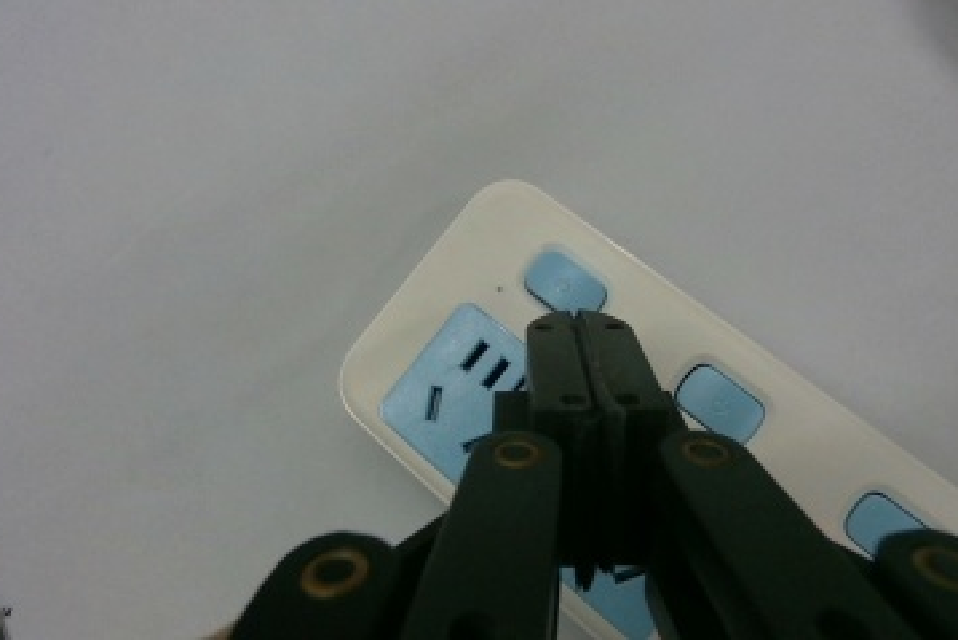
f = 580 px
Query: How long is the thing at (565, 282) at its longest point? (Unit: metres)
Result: 0.018 metres
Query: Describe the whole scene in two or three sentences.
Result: A white power strip with light blue sockets and light blue buttons lies diagonally on a plain, pale surface. A dark gripper with closed fingers reaches in from the bottom of the view, blocking part of the strip. The rest of the surface is mostly bare.
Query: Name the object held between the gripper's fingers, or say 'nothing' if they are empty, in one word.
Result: Nothing
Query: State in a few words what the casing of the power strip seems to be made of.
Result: Hard, smooth plastic
